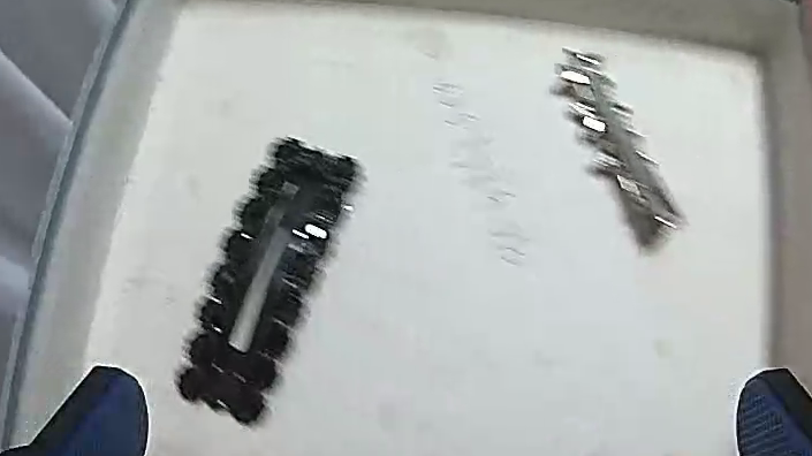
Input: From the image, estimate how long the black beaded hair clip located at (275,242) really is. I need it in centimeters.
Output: 8.0 centimeters
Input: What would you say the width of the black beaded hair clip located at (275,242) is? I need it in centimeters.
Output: 2.6 centimeters
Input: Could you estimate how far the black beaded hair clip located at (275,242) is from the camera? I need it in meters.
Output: 0.196 meters
